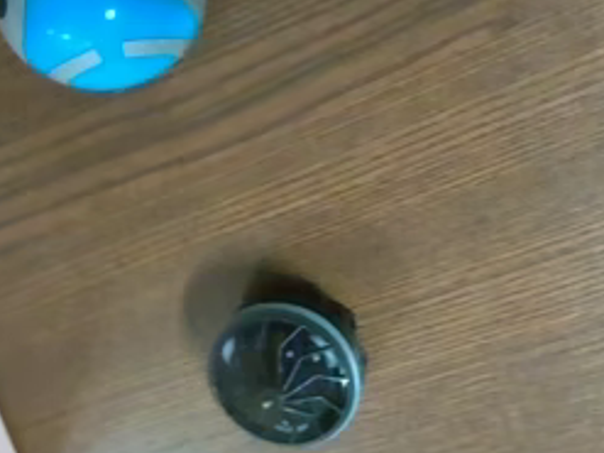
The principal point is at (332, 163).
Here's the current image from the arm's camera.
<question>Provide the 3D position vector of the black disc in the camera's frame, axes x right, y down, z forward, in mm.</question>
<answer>(-15, 65, 259)</answer>
